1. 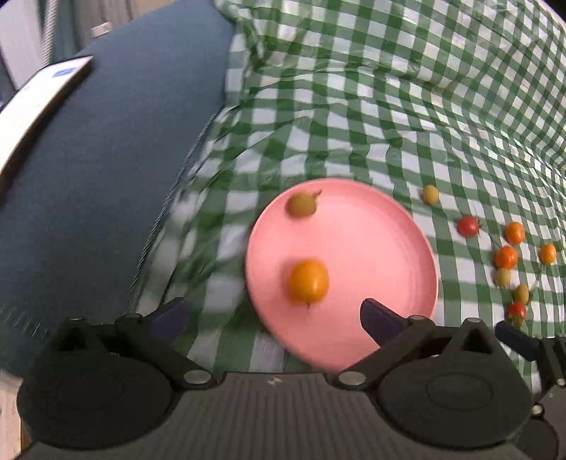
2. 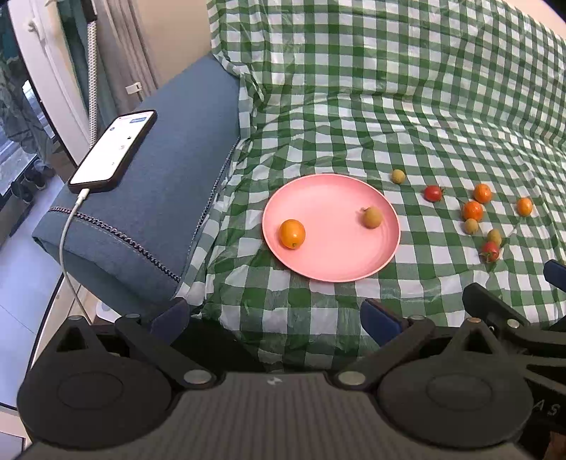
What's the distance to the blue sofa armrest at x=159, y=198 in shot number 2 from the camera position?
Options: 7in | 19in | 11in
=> 11in
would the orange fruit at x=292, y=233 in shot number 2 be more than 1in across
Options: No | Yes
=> Yes
